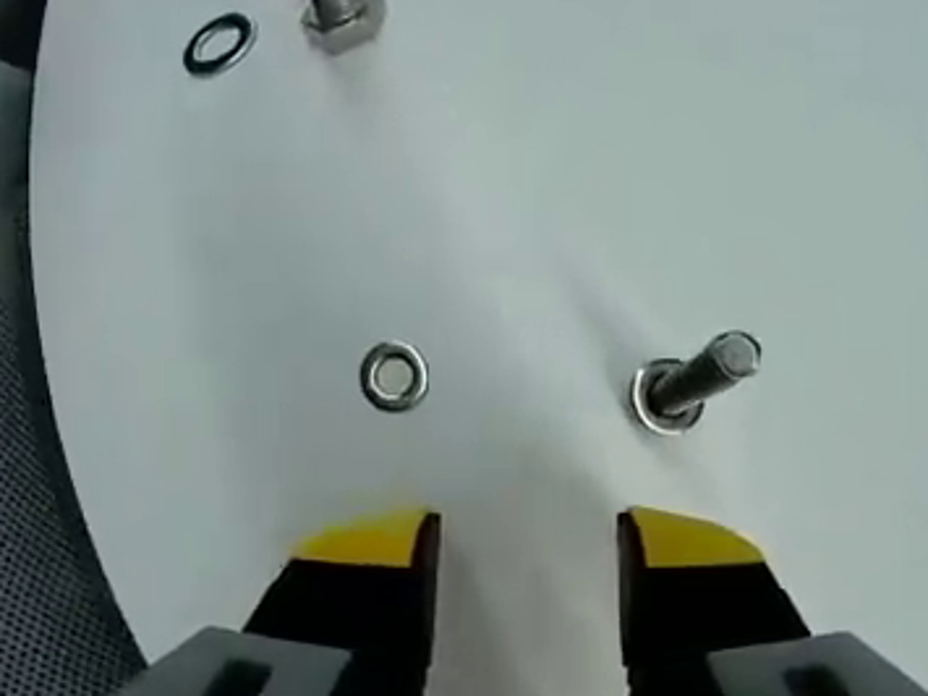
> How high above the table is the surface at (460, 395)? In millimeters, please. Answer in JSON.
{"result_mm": 0}
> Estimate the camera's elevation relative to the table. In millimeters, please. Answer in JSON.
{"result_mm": 148}
